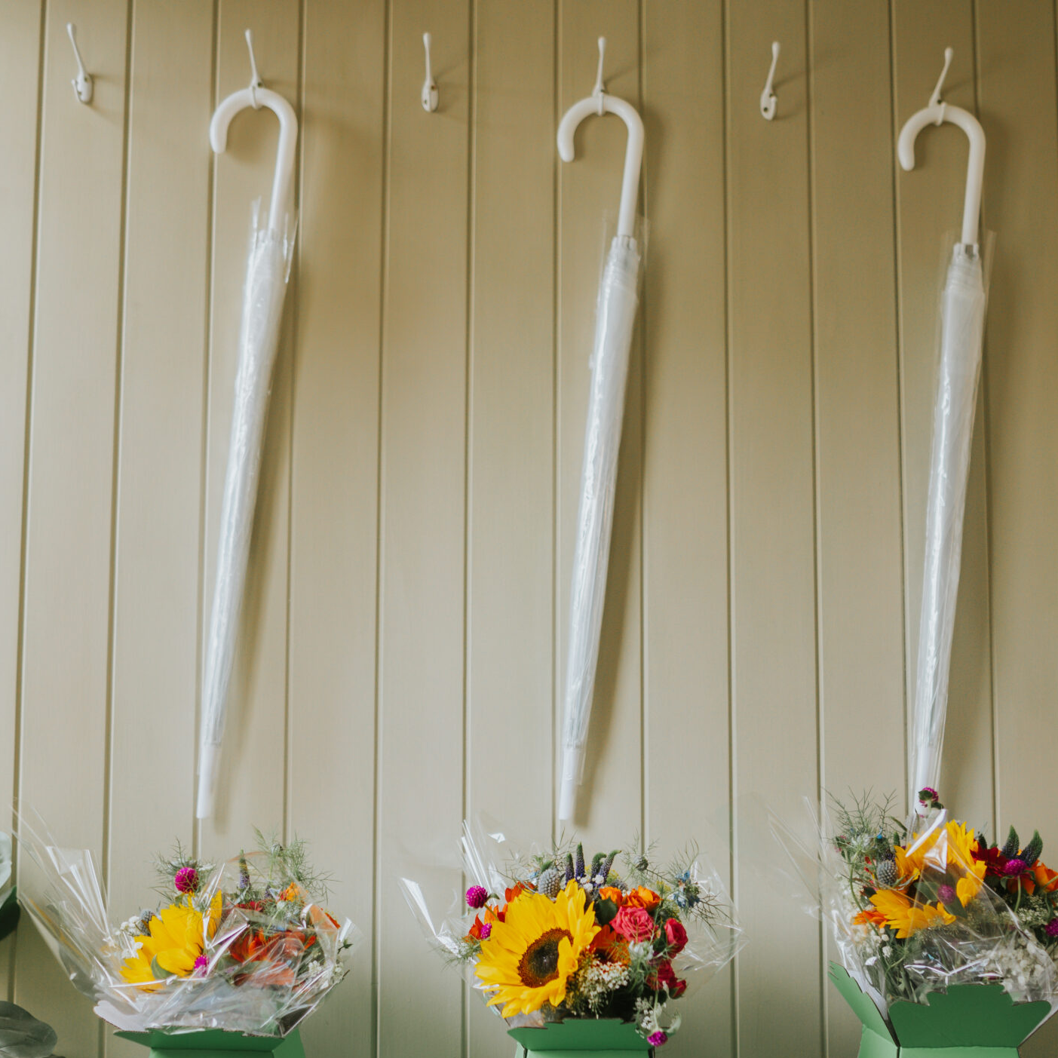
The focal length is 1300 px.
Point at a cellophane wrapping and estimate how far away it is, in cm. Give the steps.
Location: (192, 940)
Opposite edges: (30, 913), (342, 964)
Span in the image = sqrt((342 - 30)^2 + (964 - 913)^2) = 316 px
Physical span ≈ 32.7 cm
Distance from the camera = focal length * physical span / span in the image = 1300 * 32.7 / 316 = 134.5 cm
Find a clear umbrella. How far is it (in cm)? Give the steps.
Location: (246, 412)
Opposite edges: (200, 817), (252, 35)
Span in the image = sqrt((252 - 200)^2 + (817 - 35)^2) = 784 px
Physical span ≈ 94.8 cm
Distance from the camera = focal length * physical span / span in the image = 1300 * 94.8 / 784 = 157.2 cm
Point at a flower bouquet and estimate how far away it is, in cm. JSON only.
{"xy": [943, 1010], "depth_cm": 133.4}
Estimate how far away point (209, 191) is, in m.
1.64
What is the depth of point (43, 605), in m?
1.59
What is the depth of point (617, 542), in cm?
161.8
